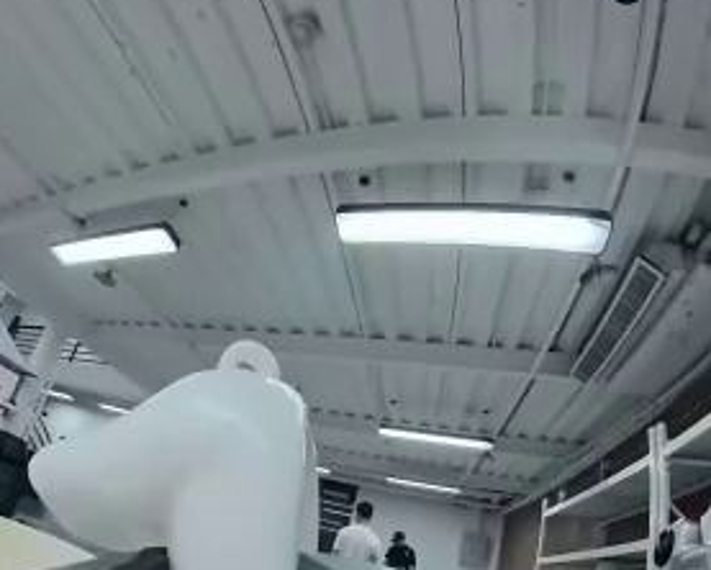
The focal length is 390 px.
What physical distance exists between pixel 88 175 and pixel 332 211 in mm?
1637

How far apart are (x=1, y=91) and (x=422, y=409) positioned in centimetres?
484.0

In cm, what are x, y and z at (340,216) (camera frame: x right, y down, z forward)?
(-6.5, -31.4, 184.3)

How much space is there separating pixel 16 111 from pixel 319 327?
2811mm

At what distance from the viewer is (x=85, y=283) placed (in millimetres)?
3328

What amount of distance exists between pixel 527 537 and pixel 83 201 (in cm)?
655.1

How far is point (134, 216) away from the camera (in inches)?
98.29

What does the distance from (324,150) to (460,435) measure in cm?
329.3

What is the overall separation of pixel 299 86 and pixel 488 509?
6.068 meters

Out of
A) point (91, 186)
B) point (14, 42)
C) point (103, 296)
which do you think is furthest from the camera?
point (103, 296)

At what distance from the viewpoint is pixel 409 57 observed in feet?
5.297

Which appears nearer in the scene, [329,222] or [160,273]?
[329,222]

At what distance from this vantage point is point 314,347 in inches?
133.49

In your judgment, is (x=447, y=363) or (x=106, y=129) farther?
(x=447, y=363)

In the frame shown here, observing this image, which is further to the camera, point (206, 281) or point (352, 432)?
point (352, 432)

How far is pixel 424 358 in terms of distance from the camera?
320.0cm

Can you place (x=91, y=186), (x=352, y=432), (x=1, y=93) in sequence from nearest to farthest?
(x=1, y=93) → (x=91, y=186) → (x=352, y=432)

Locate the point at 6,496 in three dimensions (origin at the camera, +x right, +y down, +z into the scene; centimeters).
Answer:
(-188.2, 114.8, 132.9)

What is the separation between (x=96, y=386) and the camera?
14.054ft

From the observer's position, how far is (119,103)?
1.783 meters

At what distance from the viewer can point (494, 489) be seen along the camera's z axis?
17.379ft

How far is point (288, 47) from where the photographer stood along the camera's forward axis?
1582mm

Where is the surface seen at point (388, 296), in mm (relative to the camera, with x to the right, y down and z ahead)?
(242, 81, 2918)
